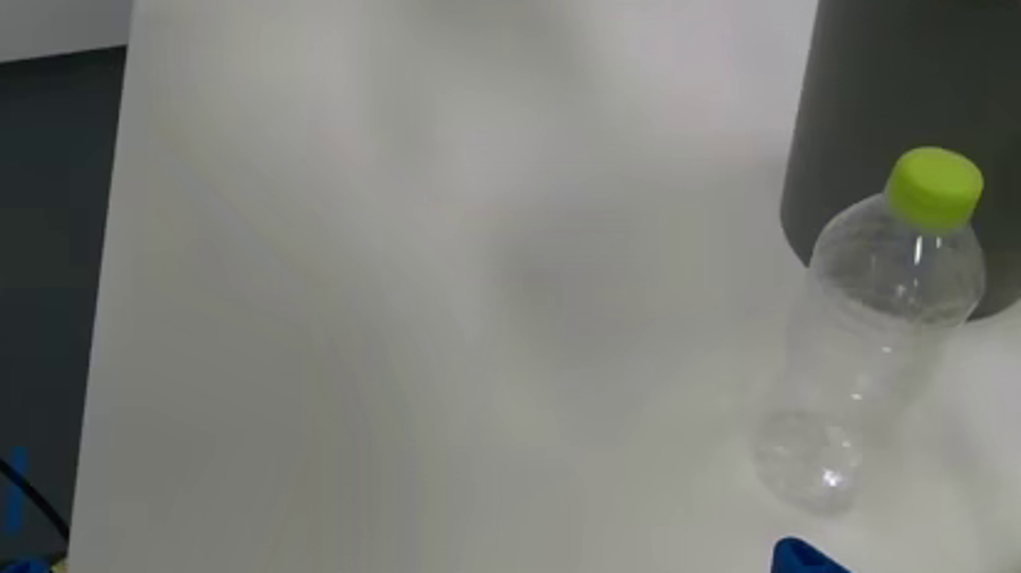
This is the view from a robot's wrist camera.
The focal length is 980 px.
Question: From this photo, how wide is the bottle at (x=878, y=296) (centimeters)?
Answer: About 6.1 cm.

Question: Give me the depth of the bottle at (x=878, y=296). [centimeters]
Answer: That's 38.6 cm.

